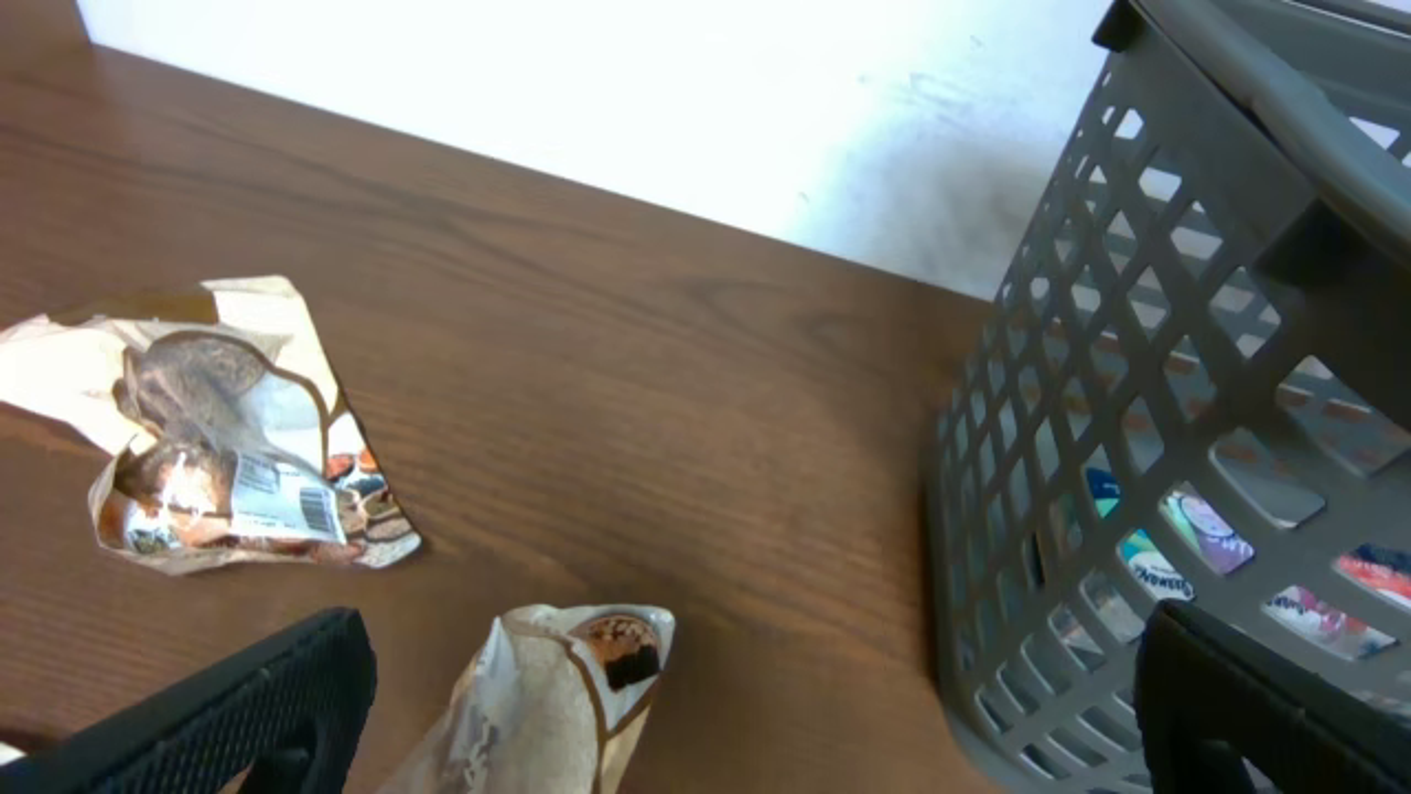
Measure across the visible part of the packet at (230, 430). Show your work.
True span ≈ 13.0 cm
Edges: (89, 500), (334, 380)
Span in pixels = √((334 − 89)² + (500 − 380)²) = 273 px
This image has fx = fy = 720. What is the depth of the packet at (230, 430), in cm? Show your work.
Depth = focal length × true span / span in pixels = 720 × 13.0 / 273 = 34.3 cm
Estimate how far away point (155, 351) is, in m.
0.319
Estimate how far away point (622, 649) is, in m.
0.300
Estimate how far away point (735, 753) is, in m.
0.307
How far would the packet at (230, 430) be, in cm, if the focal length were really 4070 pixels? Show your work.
Depth = focal length × true span / span in pixels = 4070 × 13.0 / 273 = 193.8 cm
